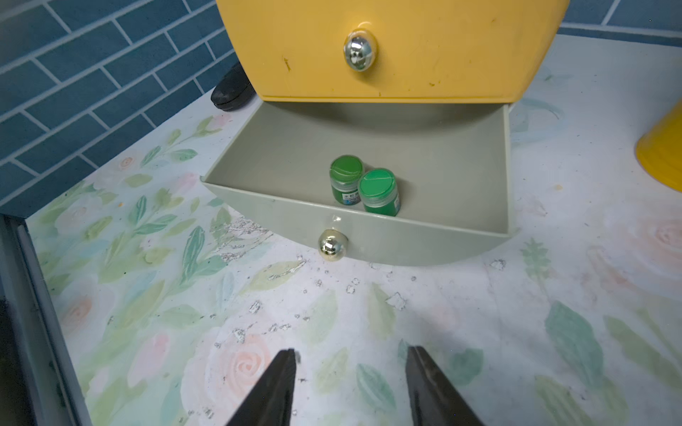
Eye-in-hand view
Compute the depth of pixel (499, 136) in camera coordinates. 6.7 in
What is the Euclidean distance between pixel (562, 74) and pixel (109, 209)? 26.0 in
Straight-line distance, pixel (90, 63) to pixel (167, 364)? 19.1 in
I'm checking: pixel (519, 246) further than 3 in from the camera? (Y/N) Y
